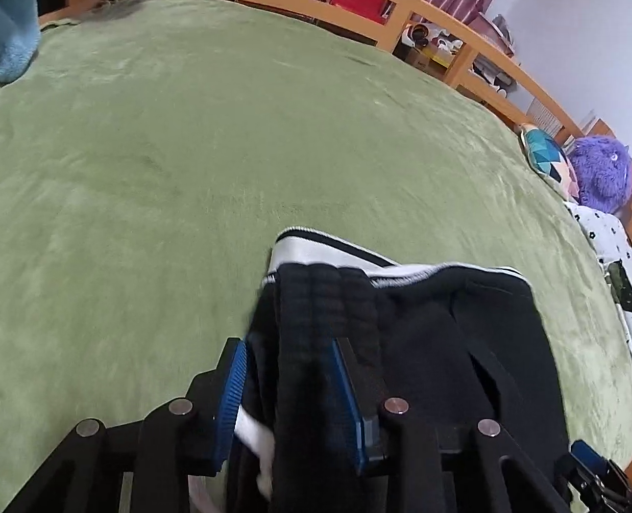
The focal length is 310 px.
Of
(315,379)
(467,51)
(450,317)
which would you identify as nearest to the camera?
(315,379)

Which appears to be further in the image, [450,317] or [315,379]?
[450,317]

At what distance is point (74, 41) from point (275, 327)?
2.217 ft

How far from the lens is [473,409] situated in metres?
0.154

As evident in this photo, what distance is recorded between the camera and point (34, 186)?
187mm

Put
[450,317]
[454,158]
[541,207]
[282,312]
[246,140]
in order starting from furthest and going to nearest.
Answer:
[541,207] > [454,158] > [246,140] > [450,317] > [282,312]

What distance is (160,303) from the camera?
0.184 metres

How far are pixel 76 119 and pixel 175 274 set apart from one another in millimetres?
245

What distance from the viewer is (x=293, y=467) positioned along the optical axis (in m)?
0.106

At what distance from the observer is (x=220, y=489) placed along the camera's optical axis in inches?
5.06

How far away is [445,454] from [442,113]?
31.38 inches

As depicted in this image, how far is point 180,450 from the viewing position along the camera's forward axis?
59mm

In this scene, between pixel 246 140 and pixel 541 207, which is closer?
pixel 246 140

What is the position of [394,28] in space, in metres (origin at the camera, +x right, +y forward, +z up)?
(0.262, 0.768, 0.712)

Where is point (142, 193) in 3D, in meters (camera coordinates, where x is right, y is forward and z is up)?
(-0.143, 0.228, 0.054)

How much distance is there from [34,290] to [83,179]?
0.113 meters

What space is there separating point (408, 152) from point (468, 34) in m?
0.739

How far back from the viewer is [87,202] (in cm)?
20.2

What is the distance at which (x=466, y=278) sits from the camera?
0.219m

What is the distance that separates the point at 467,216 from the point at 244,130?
1.062 ft

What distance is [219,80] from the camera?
1.281 feet

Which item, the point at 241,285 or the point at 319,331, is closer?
the point at 319,331

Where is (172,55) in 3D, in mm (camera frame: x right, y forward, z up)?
(-231, 406, 341)
